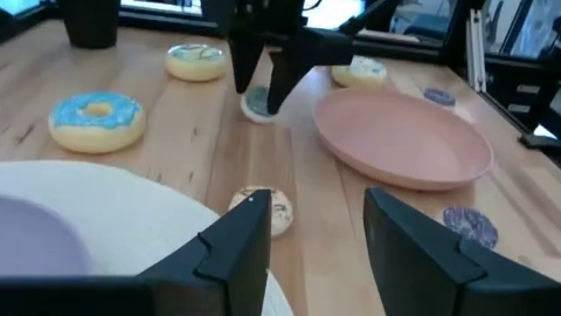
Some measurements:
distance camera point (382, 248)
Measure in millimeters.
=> about 91 millimeters
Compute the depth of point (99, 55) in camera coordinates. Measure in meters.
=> about 0.525 meters
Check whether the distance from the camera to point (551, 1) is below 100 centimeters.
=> no
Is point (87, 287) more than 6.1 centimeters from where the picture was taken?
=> no
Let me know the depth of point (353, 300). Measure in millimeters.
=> about 247 millimeters
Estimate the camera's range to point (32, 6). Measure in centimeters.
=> about 61.6 centimeters
